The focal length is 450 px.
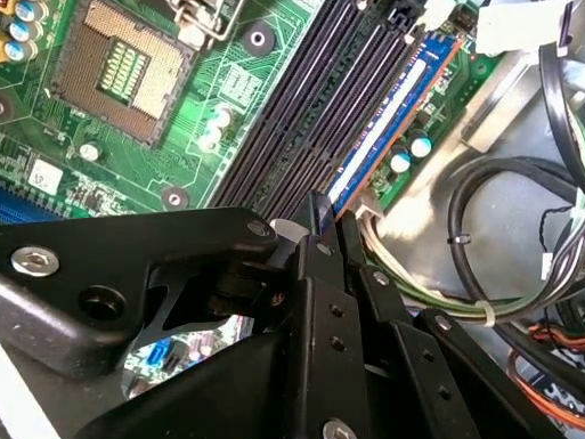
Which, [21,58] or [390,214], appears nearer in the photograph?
[21,58]

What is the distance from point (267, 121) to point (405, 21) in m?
0.061

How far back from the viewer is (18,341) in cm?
6.6

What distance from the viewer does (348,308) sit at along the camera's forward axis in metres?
0.093

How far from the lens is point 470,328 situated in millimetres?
237

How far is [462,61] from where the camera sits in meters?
0.168

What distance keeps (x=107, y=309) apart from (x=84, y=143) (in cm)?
13.5

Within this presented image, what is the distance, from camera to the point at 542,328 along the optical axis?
0.727 feet

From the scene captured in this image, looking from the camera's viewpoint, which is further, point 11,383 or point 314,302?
point 314,302

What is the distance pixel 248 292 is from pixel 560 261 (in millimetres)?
125

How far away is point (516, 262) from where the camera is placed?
220 millimetres

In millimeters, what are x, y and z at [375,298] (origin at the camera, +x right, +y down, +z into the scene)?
(21, 20, 112)

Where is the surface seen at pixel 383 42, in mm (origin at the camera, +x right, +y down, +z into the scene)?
(32, -63, 161)

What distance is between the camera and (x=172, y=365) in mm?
238

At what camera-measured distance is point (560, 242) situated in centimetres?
17.7

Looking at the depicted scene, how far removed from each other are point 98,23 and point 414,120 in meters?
0.122

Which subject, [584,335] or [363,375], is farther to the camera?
[584,335]

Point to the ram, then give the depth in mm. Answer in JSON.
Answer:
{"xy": [392, 111], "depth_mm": 167}
